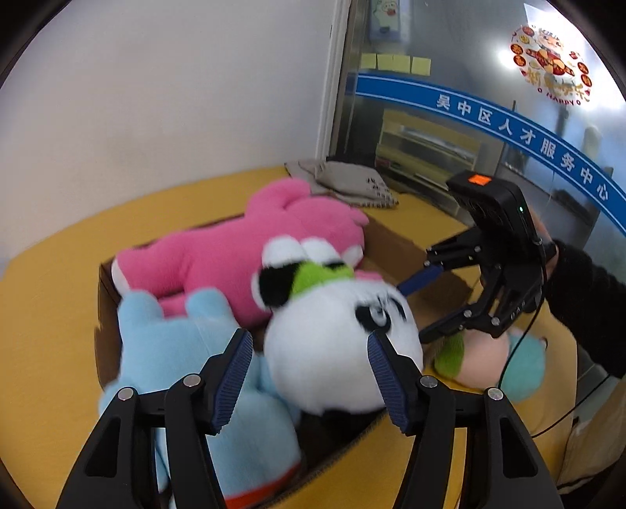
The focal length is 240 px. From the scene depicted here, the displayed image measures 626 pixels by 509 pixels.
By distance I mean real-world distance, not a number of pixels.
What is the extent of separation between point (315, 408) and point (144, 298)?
181 mm

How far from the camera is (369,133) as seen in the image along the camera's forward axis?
89.4 centimetres

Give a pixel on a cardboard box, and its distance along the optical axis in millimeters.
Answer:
(395, 239), 401 millimeters

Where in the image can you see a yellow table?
[55,298]

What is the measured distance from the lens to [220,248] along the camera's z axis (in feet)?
0.893

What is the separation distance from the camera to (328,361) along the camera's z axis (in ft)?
0.484

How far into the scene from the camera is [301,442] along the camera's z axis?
0.206 meters

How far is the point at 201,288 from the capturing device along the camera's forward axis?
9.94 inches

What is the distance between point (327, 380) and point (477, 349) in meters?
0.211

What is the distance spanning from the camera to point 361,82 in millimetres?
787

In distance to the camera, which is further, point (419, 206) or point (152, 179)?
point (419, 206)

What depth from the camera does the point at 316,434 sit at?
21.5cm

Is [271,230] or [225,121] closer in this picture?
[271,230]

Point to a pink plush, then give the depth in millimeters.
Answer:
(243, 251), 280 millimeters

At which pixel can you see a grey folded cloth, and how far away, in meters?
[344,180], 0.699 meters

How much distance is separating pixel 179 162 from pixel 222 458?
0.789 metres

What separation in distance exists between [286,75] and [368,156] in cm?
47.8

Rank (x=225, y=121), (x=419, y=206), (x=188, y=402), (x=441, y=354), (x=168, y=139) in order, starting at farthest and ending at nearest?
(x=419, y=206)
(x=225, y=121)
(x=168, y=139)
(x=441, y=354)
(x=188, y=402)

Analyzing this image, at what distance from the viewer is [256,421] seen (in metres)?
0.144

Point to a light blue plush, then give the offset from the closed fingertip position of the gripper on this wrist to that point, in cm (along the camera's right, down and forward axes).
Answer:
[176, 352], offset (-9.7, 2.7, 2.0)

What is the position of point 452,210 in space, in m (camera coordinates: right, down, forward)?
(0.526, -0.215, 0.749)

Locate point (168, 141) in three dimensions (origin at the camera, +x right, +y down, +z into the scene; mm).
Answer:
(-433, -391, 571)

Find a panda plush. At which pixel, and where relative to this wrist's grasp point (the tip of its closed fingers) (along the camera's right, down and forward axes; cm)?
[333,345], offset (1.6, 1.5, 1.9)
